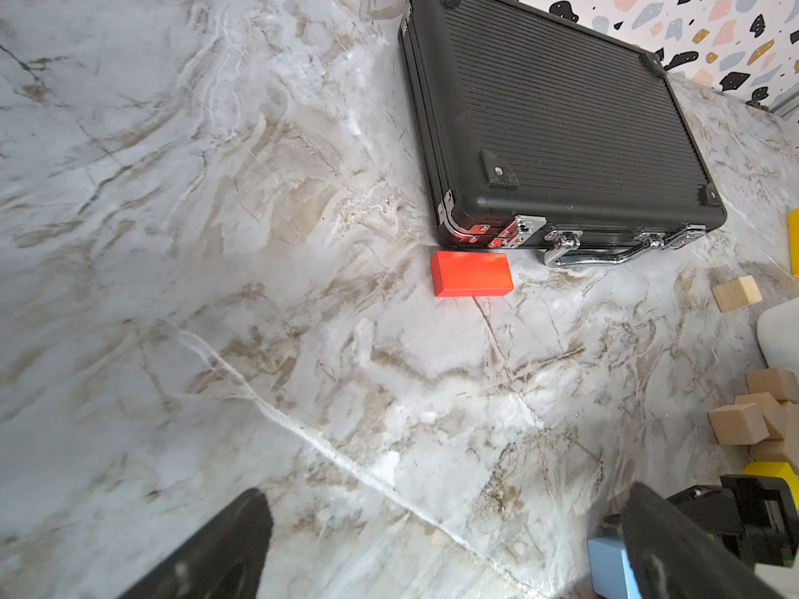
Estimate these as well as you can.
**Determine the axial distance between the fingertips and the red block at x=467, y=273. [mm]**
That'd be 181mm.

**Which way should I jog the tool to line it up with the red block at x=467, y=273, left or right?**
Right, that's it.

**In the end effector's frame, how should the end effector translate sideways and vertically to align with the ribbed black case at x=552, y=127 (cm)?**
To center the ribbed black case at x=552, y=127 on the tool axis, the gripper moves 8.3cm to the right and 7.7cm up.

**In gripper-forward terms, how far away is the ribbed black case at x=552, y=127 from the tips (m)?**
I'd say 0.245m.

